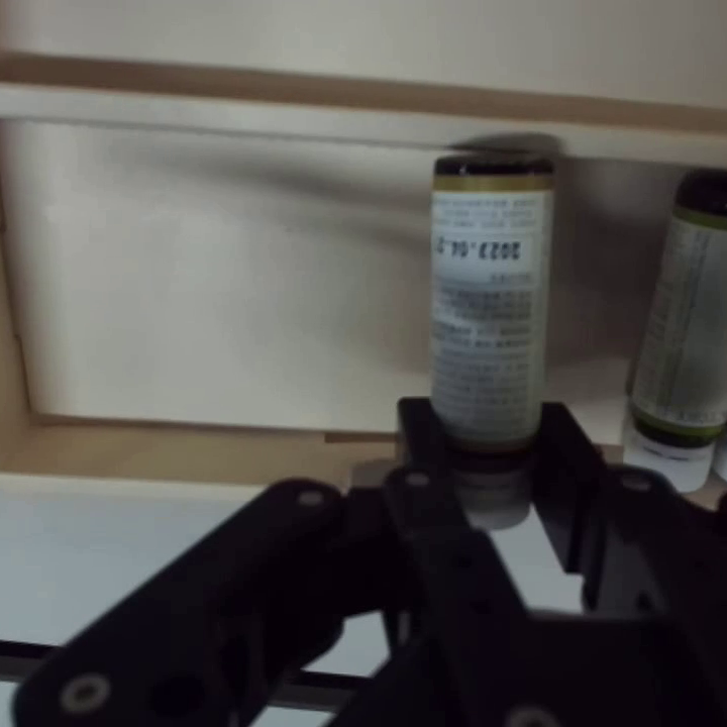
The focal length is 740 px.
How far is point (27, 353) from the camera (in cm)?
19.4
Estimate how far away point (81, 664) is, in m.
0.084
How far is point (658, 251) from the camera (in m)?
0.187
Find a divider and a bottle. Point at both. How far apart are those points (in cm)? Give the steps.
Divider: pixel (308, 121), depth ~ 15.4 cm
Bottle: pixel (493, 313), depth ~ 14.7 cm
Difference in the image plane ~ 5.5 cm
Depth difference = 15.4 - 14.7 = 0.7 cm
Distance = sqrt(difference in the image plane**2 + depth difference**2) = sqrt(5.5**2 + 0.7**2) = 5.5 cm
